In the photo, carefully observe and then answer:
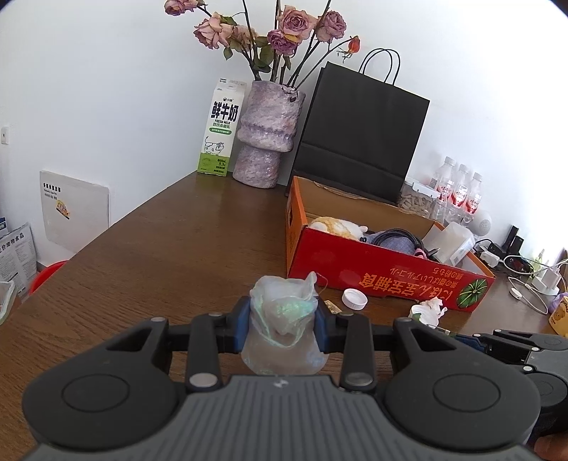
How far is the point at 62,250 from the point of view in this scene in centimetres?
87.1

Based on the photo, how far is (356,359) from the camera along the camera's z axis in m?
0.07

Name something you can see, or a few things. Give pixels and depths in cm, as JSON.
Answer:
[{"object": "crinkled translucent plastic bag", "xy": [284, 323], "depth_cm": 12.4}]

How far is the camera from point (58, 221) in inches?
31.71

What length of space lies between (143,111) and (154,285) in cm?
63.7

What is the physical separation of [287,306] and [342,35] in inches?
20.70

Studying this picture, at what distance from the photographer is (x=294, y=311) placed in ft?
0.41

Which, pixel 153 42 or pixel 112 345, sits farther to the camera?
pixel 153 42

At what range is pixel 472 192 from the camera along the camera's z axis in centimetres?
62.8

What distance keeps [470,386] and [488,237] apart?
37.49 inches

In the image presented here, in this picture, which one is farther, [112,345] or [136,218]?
[136,218]

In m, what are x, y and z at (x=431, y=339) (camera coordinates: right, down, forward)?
(0.054, 0.036, 0.079)

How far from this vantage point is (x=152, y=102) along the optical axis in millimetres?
622

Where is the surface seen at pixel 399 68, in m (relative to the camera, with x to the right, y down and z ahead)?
(0.308, -0.443, 0.542)

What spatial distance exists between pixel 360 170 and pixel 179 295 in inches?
18.80

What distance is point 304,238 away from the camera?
28.0cm

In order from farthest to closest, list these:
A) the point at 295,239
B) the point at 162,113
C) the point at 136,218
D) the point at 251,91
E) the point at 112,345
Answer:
the point at 162,113, the point at 251,91, the point at 136,218, the point at 295,239, the point at 112,345

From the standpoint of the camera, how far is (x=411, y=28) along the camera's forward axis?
48.3cm
